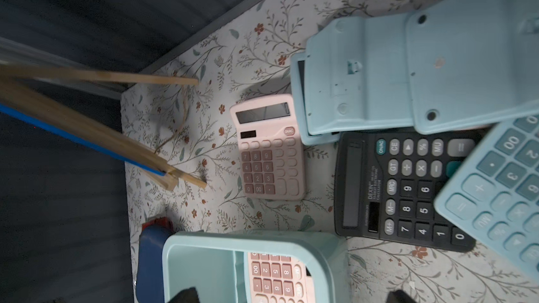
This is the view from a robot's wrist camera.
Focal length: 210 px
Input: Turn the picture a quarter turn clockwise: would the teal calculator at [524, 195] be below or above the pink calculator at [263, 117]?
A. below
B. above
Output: A
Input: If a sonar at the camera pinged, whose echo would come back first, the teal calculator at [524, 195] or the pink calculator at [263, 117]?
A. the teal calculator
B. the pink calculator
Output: A
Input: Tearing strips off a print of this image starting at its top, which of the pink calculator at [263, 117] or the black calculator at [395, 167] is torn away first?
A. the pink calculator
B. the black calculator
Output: A
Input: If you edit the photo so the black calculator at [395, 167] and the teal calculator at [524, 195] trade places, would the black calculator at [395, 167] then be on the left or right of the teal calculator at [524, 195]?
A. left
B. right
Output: B
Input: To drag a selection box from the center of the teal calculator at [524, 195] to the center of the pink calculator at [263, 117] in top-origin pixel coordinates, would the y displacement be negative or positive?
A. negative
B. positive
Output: A
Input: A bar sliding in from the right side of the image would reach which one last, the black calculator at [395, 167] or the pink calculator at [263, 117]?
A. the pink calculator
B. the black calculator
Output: A
